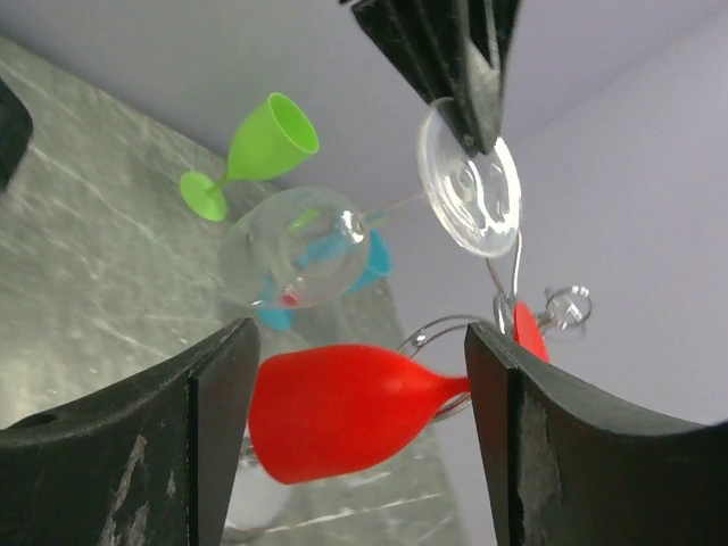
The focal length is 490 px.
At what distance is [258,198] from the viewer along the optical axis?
761 mm

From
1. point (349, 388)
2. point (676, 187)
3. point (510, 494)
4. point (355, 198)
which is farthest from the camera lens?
point (355, 198)

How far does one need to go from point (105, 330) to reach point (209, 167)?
12.45 inches

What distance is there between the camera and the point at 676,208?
0.729 meters

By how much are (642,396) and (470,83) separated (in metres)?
0.674

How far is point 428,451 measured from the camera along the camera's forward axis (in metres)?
0.807

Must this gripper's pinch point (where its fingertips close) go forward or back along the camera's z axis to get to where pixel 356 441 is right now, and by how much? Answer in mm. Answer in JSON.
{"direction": "forward", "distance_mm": 124}

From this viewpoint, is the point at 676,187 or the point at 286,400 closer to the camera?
the point at 286,400

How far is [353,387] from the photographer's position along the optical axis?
27.9 cm

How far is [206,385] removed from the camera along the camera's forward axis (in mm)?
105

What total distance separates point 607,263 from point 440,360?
32.7 centimetres

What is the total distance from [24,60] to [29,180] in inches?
6.14

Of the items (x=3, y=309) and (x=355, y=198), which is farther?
(x=355, y=198)

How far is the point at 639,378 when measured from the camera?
69.8 cm

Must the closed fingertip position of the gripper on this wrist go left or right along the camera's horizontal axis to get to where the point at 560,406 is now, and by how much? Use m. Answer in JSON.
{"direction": "right", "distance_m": 0.031}

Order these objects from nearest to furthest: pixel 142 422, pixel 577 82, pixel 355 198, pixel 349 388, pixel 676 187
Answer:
1. pixel 142 422
2. pixel 349 388
3. pixel 676 187
4. pixel 577 82
5. pixel 355 198

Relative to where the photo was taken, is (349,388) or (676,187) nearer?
(349,388)

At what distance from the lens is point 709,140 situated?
72.7cm

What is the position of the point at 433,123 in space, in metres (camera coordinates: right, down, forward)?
(0.029, -0.062, 0.203)

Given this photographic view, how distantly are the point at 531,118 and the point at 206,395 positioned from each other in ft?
2.955

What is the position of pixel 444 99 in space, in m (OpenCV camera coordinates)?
(0.033, -0.072, 0.204)

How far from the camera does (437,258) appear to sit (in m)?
0.954

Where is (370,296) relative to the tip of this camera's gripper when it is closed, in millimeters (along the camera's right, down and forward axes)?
(13, 25, 758)

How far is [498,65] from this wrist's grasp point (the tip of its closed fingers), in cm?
13.8

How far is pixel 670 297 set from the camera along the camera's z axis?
27.70 inches

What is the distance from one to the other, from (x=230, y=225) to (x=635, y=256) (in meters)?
0.606

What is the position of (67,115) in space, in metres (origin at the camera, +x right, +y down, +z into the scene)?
(-0.317, -0.169, 0.534)
